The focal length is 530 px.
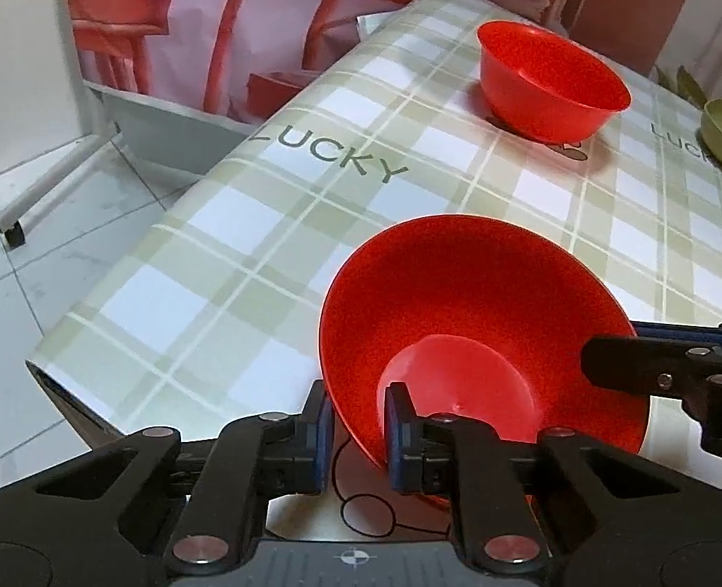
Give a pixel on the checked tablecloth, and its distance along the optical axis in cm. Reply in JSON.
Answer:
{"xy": [252, 250], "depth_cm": 24.3}

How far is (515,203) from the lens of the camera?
1.004ft

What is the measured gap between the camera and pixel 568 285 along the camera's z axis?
0.191 metres

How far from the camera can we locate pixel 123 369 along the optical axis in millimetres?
194

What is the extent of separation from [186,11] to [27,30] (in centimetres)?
36.4

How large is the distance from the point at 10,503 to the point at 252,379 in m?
0.141

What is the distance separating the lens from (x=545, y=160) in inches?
13.40

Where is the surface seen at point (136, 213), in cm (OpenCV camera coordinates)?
(-41.2, -14.4, 90.8)

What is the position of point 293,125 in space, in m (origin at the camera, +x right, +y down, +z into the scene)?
(-0.041, -0.101, 0.309)

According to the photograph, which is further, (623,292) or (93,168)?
(93,168)

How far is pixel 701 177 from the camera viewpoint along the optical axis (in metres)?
0.384

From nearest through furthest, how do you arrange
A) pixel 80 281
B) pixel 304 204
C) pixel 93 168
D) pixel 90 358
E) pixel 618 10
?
pixel 90 358
pixel 304 204
pixel 618 10
pixel 80 281
pixel 93 168

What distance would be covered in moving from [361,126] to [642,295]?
0.660 ft

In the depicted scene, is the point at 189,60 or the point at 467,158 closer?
the point at 467,158

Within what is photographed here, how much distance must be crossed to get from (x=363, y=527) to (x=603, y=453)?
0.368 feet

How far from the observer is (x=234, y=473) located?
0.265 feet

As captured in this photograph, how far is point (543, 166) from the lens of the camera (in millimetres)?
336

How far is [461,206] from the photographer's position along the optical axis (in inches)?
11.61
